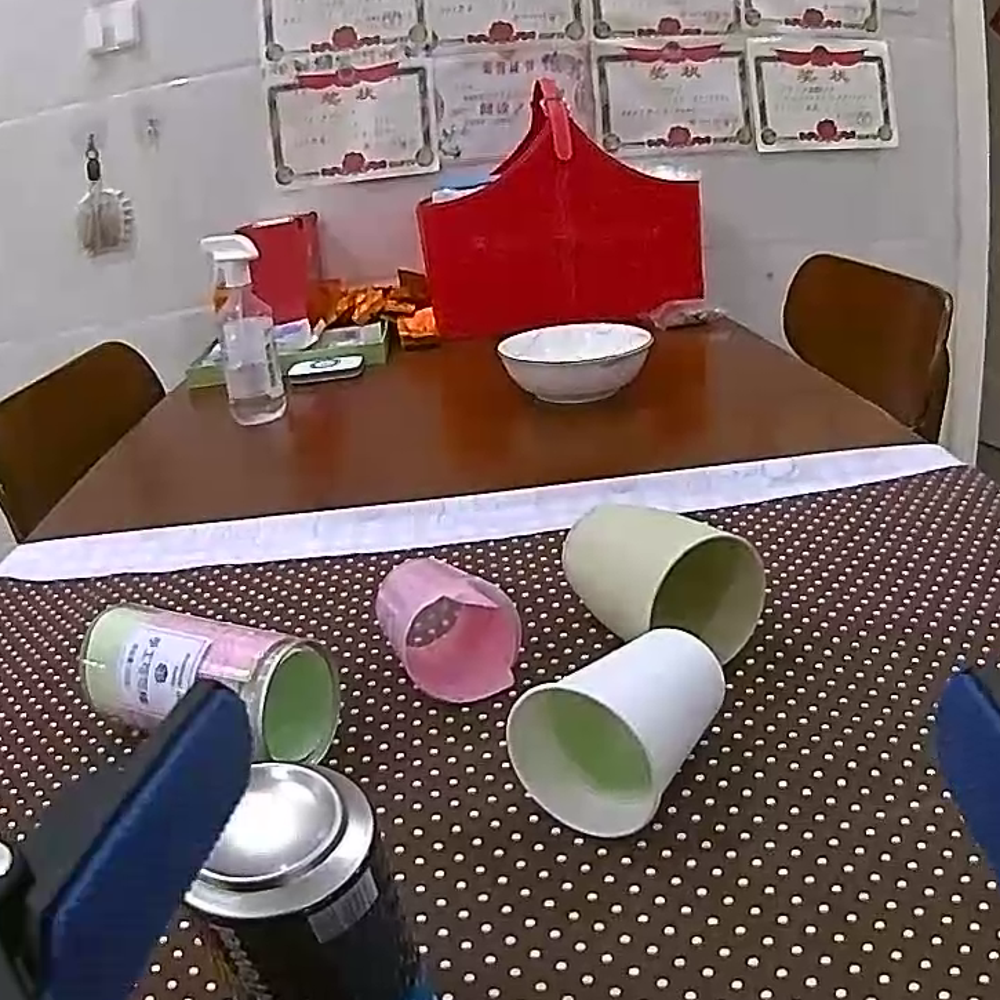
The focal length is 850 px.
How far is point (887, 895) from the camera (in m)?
0.288
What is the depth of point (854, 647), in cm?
44.9
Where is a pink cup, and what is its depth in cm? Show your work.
Location: (453, 632)
Edges: (413, 560), (493, 695)
Apparent size = sqrt((493 - 413)^2 + (695 - 560)^2) = 157 px
Physical size: about 8.4 cm
Distance = focal length * physical size / apparent size = 850 * 8.4 / 157 = 45.5 cm
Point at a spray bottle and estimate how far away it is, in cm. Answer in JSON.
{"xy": [246, 320], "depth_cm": 89.8}
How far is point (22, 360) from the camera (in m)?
1.294
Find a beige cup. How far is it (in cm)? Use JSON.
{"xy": [644, 568], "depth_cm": 42.6}
